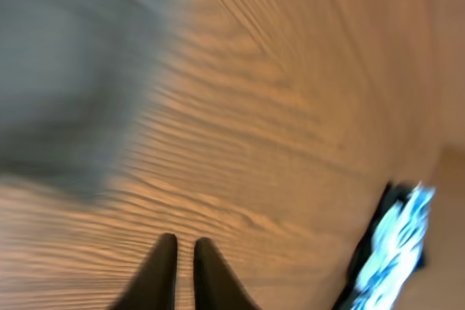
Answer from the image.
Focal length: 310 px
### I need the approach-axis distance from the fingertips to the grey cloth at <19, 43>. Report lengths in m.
0.064

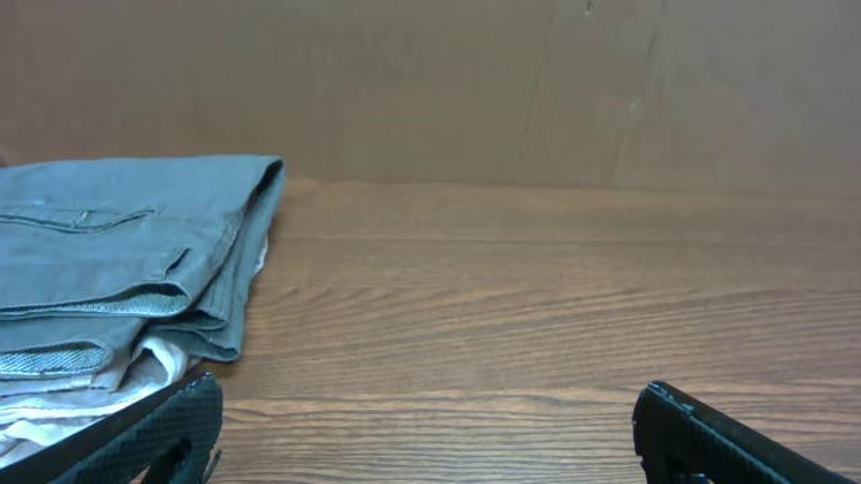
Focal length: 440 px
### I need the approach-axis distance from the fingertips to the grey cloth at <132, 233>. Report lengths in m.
0.199

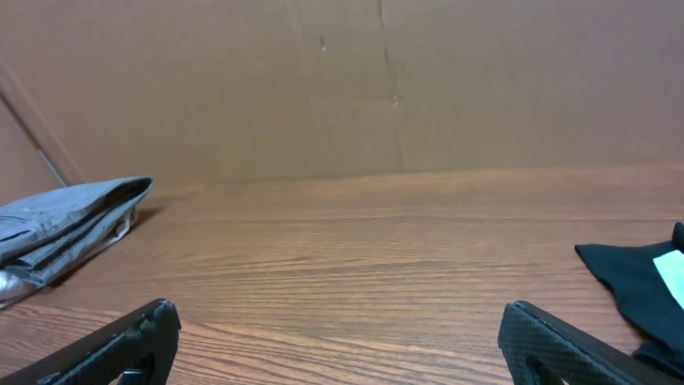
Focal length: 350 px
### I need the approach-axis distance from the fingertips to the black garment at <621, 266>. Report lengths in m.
0.199

